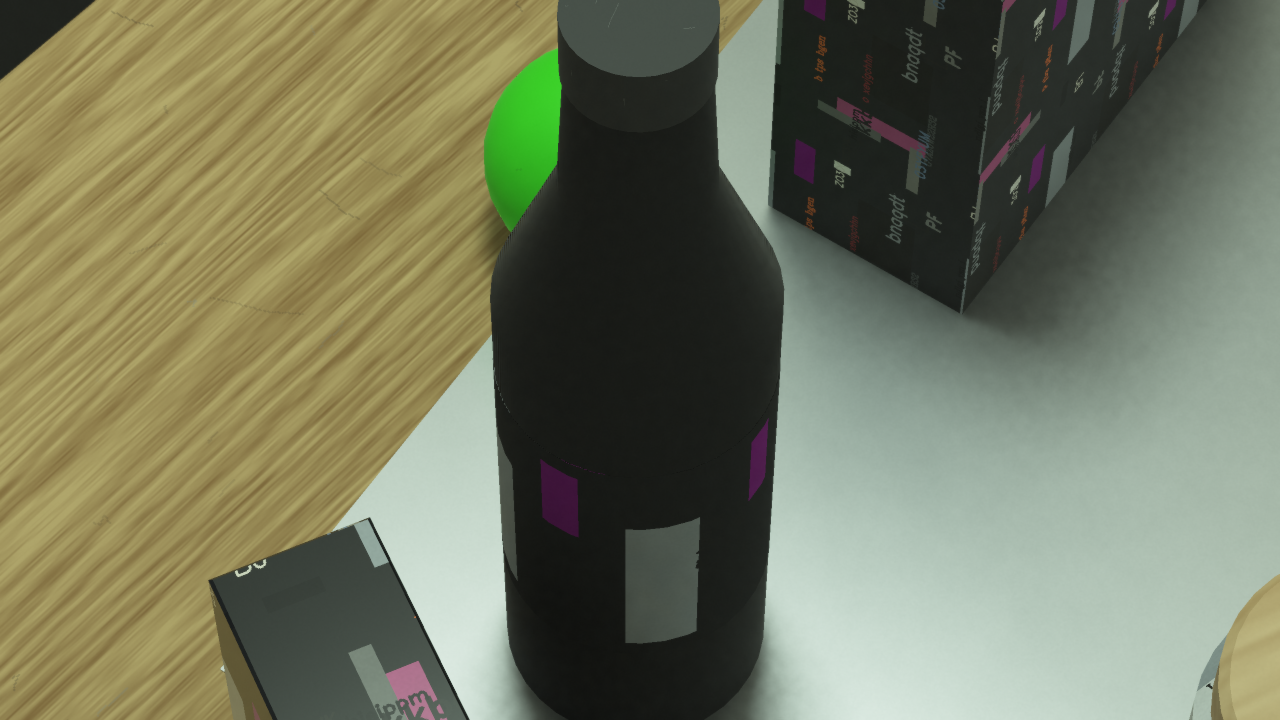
(1) The bottle located at (636, 383) and the spot at (417, 409): which of them is farther from the lens? Reply in plain English.
Solution: Between the bottle located at (636, 383) and the spot at (417, 409), the greater distance from the camera belongs to the spot at (417, 409).
(2) The spot at (484, 340) and the spot at (1249, 697): which of them is farther from the lens? Reply in plain English.
Solution: Between the spot at (484, 340) and the spot at (1249, 697), the greater distance from the camera belongs to the spot at (484, 340).
(3) The spot at (689, 439) and the spot at (1274, 254): which of them is farther from the lens? Reply in plain English.
Solution: Between the spot at (689, 439) and the spot at (1274, 254), the greater distance from the camera belongs to the spot at (1274, 254).
(4) In this picture, how far from the camera is the spot at (773, 433)? Reply in plain English.
Solution: The distance from the camera to the spot at (773, 433) is 82.8 cm.
(5) Checking: how far is the spot at (713, 608) from my camera right now? Reply in plain English.
Solution: The spot at (713, 608) is at a depth of 85.7 cm.
(6) Any idea how far the bottle located at (636, 383) is from the spot at (1274, 254)? Reply in plain English.
Solution: The bottle located at (636, 383) and the spot at (1274, 254) sit about 25.2 cm from each other.
